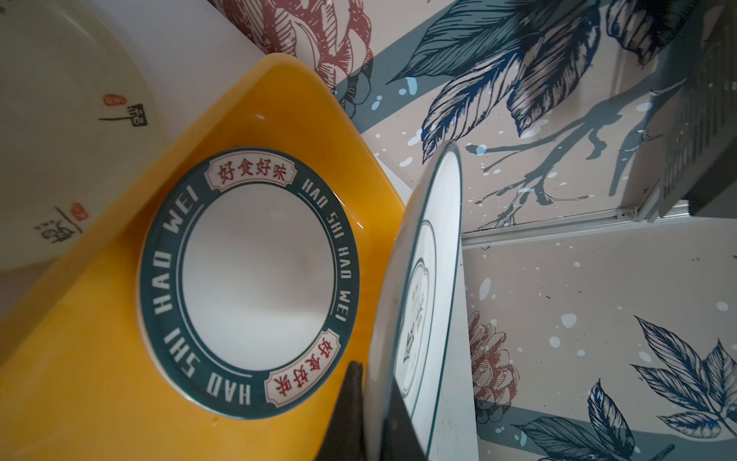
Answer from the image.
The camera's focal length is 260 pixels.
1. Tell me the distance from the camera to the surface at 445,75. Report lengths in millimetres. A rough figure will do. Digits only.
326
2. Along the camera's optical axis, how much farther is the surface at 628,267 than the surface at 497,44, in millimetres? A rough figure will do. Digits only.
315
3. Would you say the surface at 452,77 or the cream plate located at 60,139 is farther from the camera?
surface at 452,77
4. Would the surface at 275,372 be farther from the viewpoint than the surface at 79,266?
Yes
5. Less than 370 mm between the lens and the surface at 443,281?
Yes
